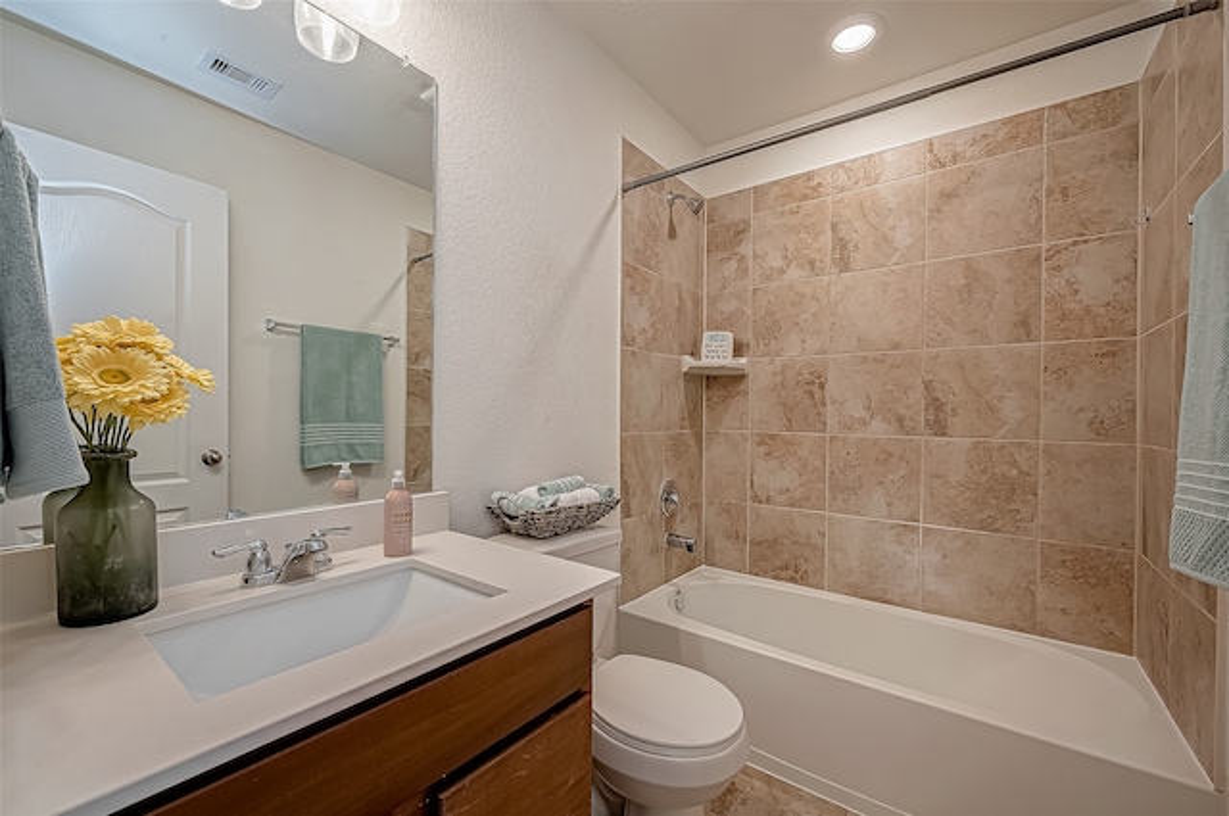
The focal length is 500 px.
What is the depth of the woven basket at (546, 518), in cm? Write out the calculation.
Edges: (488, 511), (618, 504)
Real size ≈ 36.2 cm
Apparent size = √((618 − 488)² + (511 − 504)²) = 130 px
Depth = focal length × real size ÷ apparent size = 500 × 36.2 ÷ 130 = 139.2 cm
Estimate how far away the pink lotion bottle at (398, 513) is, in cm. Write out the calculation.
Edges: (398, 470), (398, 557)
Real size ≈ 19.0 cm
Apparent size = 557 − 470 = 87 px
Depth = focal length × real size ÷ apparent size = 500 × 19.0 ÷ 87 = 109.2 cm
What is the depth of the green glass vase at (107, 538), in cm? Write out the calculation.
Edges: (102, 452), (107, 624)
Real size ≈ 25.3 cm
Apparent size = √((107 − 102)² + (624 − 452)²) = 172 px
Depth = focal length × real size ÷ apparent size = 500 × 25.3 ÷ 172 = 73.5 cm
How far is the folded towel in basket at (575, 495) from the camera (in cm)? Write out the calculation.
Edges: (556, 503), (600, 494)
Real size ≈ 13.0 cm
Apparent size = √((600 − 556)² + (503 − 494)²) = 45 px
Depth = focal length × real size ÷ apparent size = 500 × 13.0 ÷ 45 = 144.4 cm
